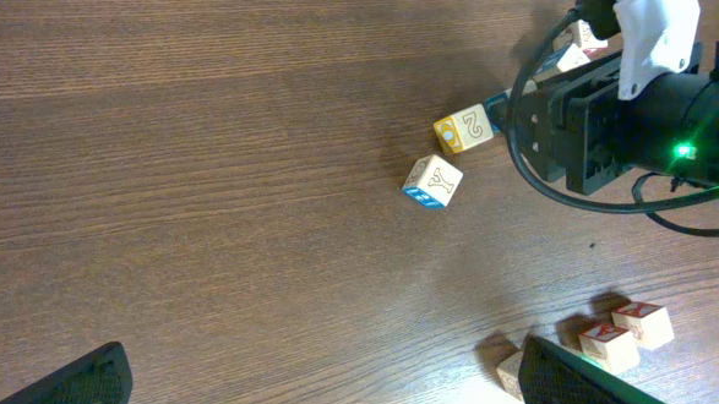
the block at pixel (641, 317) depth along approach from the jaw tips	21.1 centimeters.
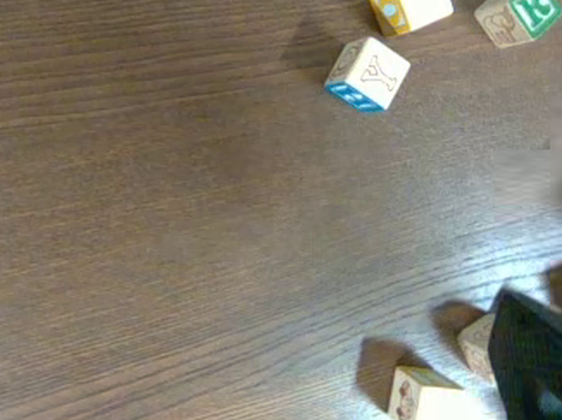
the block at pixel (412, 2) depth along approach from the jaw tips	24.6 centimeters.
